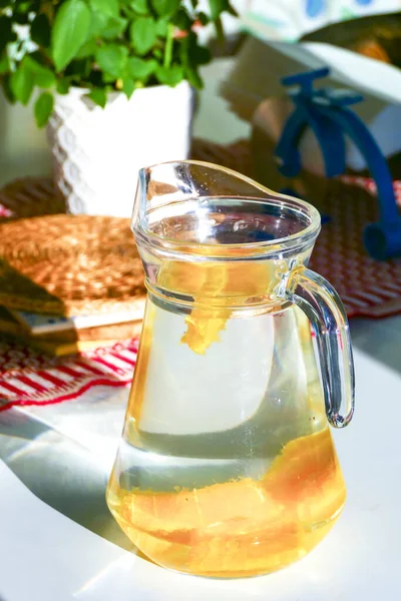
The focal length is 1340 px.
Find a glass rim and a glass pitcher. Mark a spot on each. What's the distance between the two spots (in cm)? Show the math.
Glass rim: at (230, 248), depth ~ 66.9 cm
Glass pitcher: at (231, 378), depth ~ 68.6 cm
Offset in the image plane ~ 6.6 cm
Depth offset = 68.6 - 66.9 = 1.7 cm
Total distance = sqrt(offset in the image plane**2 + depth offset**2) = sqrt(6.6**2 + 1.7**2) = 6.8 cm
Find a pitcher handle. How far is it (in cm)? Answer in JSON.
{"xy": [327, 339], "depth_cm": 68.8}
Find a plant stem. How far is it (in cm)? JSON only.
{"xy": [168, 46], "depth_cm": 113.0}
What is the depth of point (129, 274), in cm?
102.0
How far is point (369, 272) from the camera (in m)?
1.109
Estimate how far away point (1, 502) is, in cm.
78.2
